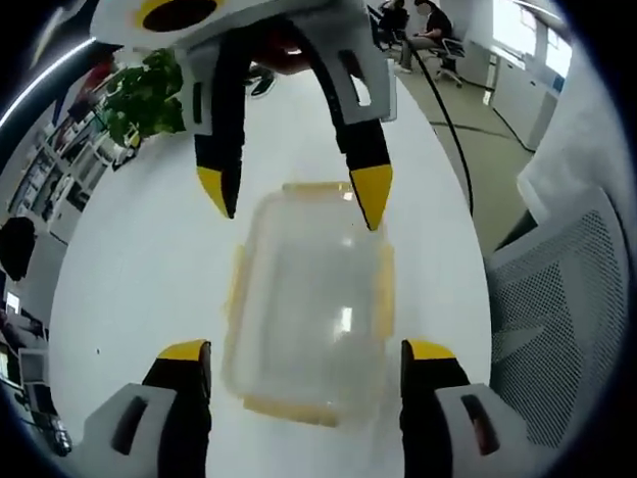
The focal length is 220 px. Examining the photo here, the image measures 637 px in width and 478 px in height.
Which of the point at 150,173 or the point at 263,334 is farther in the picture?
the point at 150,173

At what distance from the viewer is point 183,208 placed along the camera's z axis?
30.8 cm

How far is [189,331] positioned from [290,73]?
0.273m

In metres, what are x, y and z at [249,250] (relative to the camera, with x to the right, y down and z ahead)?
(-0.082, 0.014, 0.248)

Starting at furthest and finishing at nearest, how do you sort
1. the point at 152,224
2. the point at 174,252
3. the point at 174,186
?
the point at 174,186 > the point at 152,224 > the point at 174,252

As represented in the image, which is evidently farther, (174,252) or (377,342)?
(174,252)

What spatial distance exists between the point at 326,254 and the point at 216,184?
0.137 meters

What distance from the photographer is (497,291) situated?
0.590 ft

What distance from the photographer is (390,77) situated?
66mm

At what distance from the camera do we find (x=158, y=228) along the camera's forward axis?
299mm

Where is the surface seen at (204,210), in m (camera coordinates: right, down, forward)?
(-0.172, -0.043, 0.294)

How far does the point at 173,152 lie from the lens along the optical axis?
42.2 cm

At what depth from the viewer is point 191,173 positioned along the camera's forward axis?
35.2 centimetres

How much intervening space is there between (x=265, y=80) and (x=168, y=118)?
308mm

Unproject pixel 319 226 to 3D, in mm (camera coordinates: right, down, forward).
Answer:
(0, -15, 249)

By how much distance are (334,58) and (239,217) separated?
0.797ft

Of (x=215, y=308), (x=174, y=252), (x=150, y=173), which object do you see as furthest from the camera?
(x=150, y=173)

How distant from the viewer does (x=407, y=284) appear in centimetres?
20.1

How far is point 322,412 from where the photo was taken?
0.502ft

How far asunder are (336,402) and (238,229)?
0.230m

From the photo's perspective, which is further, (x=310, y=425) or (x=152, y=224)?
(x=152, y=224)

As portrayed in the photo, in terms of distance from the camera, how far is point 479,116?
1487 mm

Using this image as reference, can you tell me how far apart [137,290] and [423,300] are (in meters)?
0.398
